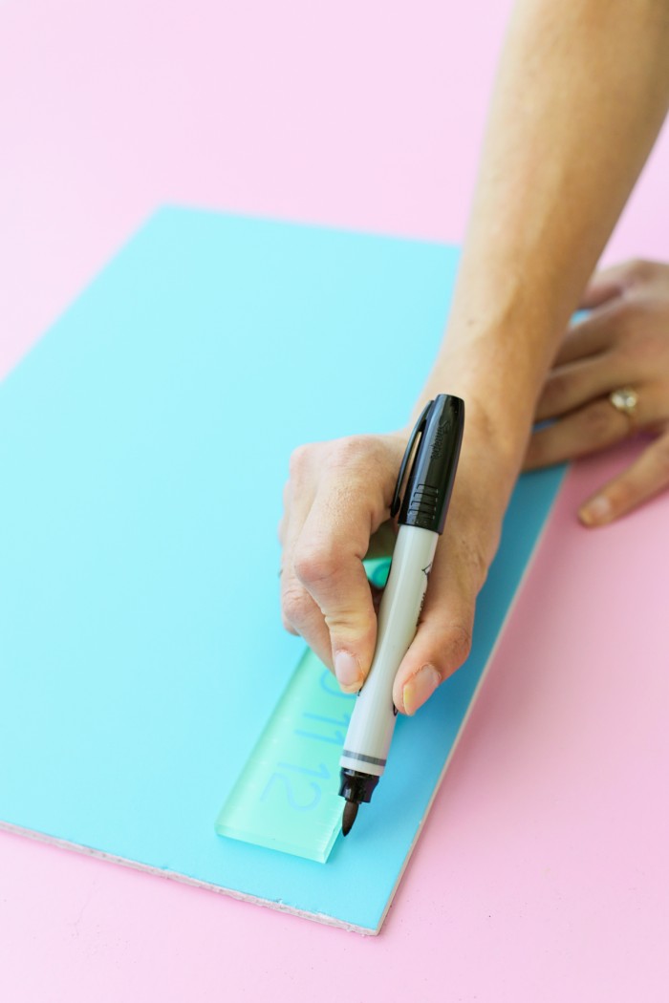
Input: Of the spot at pixel (517, 585) and the white marker barrel at pixel (390, 650), is the latter farther from the camera?
a: No
b: Yes
Output: a: No
Input: Quick one: depth of the black permanent marker at pixel (402, 595)?
a: 0.240 metres
b: 0.505 metres
c: 0.348 metres
d: 0.732 metres
Output: b: 0.505 metres
Input: What's the camera depth reading for the mint green ruler at pixel (297, 763)?
a: 0.525 metres
b: 0.251 metres
c: 0.120 metres
Output: a: 0.525 metres
Input: Relative to the camera, is the spot at pixel (661, 544) nearer than the spot at pixel (586, 859)?
a: No
b: Yes
Output: a: No
Input: Please report the distance between the lens and the spot at pixel (548, 736).
a: 0.982 metres
b: 1.796 metres
c: 0.537 metres
Output: c: 0.537 metres
Input: What's the distance between the mint green ruler at pixel (297, 763) and the black permanent marker at pixel (402, 595)?
a: 0.173 metres
b: 0.107 metres
c: 0.280 metres
d: 0.066 metres
Output: d: 0.066 metres
